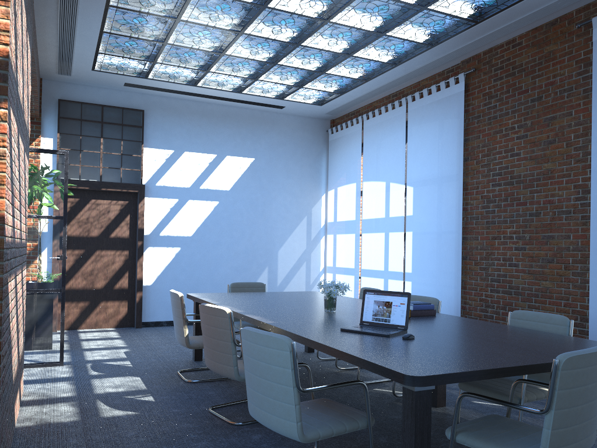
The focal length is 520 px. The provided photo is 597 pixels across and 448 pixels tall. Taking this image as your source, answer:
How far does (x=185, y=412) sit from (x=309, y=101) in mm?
6333

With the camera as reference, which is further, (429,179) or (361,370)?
(429,179)

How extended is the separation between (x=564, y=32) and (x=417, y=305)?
3556 millimetres

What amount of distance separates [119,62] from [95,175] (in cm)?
197

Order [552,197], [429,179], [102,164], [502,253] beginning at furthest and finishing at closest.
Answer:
[102,164]
[429,179]
[502,253]
[552,197]

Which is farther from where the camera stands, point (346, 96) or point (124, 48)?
point (346, 96)

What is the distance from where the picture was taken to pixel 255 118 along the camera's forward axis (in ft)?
31.9

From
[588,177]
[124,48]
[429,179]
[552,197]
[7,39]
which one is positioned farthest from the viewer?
[429,179]

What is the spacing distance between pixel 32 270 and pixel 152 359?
171 cm

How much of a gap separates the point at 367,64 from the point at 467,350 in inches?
209

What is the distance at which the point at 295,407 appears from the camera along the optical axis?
2.72 meters

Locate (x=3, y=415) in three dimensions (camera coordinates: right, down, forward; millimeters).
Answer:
(-1633, 945, 2857)

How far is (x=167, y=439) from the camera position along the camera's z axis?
3.71m

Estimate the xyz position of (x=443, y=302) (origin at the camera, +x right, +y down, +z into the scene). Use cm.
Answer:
(201, 80, 716)

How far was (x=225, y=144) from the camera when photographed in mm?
9473

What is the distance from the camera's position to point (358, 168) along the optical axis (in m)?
9.24

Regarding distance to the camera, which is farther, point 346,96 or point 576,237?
point 346,96

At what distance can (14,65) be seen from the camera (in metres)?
3.01

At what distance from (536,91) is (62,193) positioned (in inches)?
219

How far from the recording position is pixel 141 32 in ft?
20.9

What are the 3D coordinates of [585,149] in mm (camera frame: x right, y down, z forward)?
(2980, -988, 5373)

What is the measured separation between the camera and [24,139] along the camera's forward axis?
4.07 metres

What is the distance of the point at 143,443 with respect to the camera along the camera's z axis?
11.9 ft
